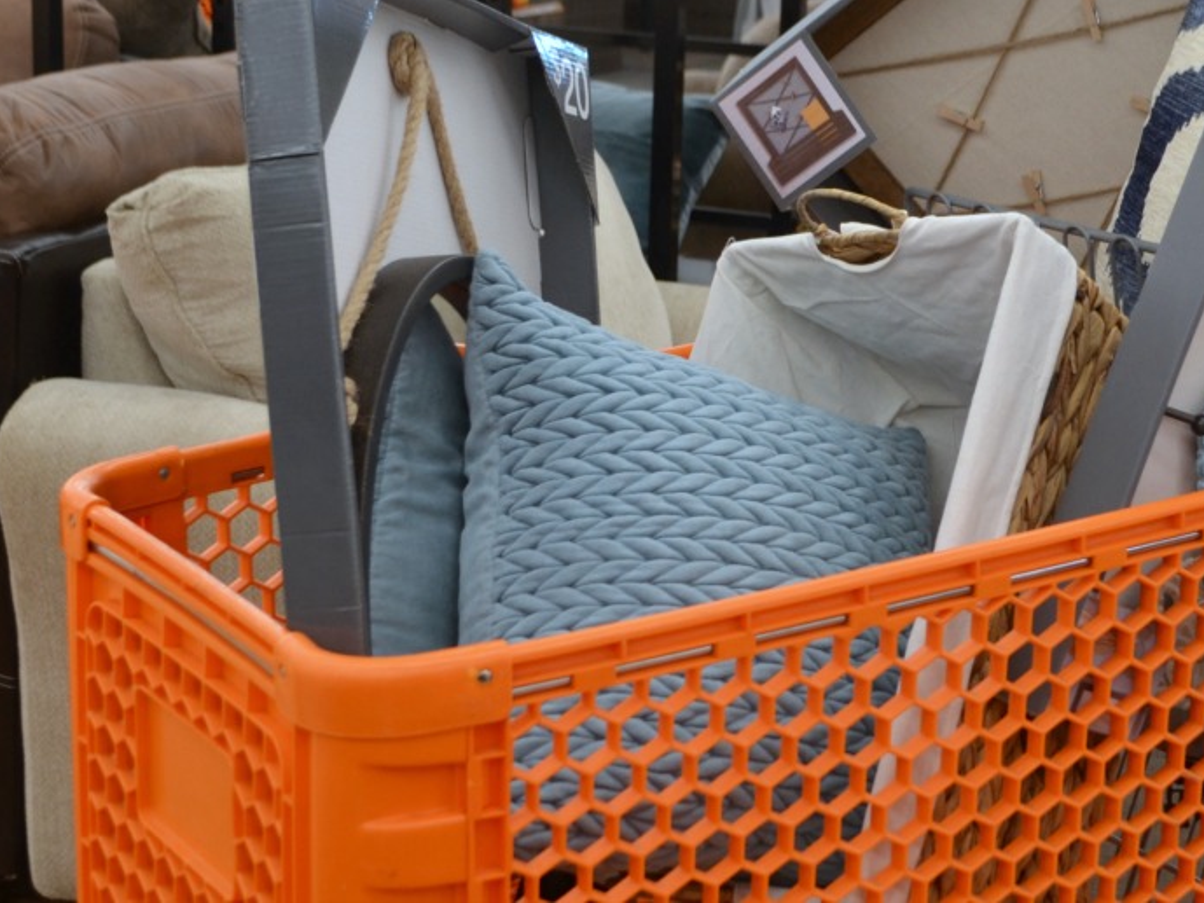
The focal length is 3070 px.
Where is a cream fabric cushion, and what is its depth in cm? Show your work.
Position in the image: (221, 278)
Endpoints: (119, 278), (657, 283)
Span in pixels = √((657 − 119)² + (283 − 278)²) = 538 px
Real span ≈ 54.5 cm
Depth = focal length × real span ÷ span in pixels = 3070 × 54.5 ÷ 538 = 311.0 cm
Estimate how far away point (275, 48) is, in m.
1.731
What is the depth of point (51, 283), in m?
3.195
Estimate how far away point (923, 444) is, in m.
2.154
